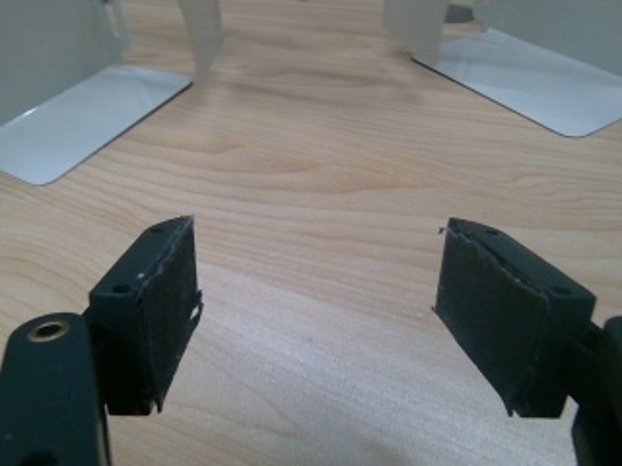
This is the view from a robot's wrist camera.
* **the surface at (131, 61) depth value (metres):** 0.336
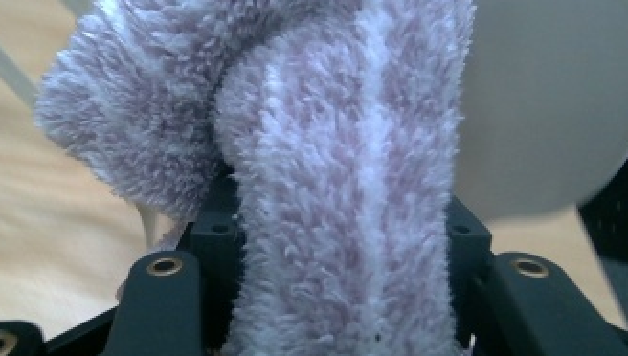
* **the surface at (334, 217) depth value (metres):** 0.070
